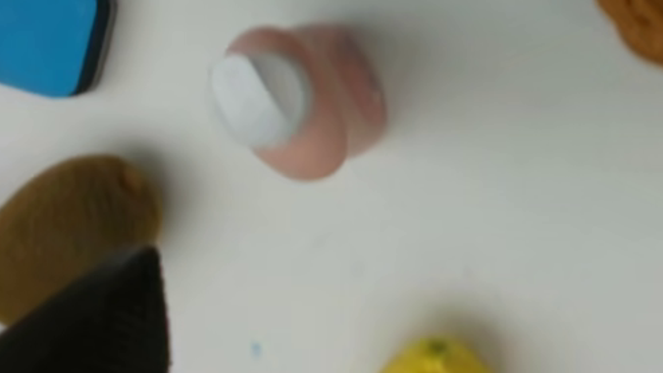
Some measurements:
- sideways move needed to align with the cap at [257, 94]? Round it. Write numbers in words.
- five centimetres to the left
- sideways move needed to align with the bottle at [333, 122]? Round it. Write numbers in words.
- three centimetres to the left
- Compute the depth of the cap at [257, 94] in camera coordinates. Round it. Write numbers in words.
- twenty-two centimetres
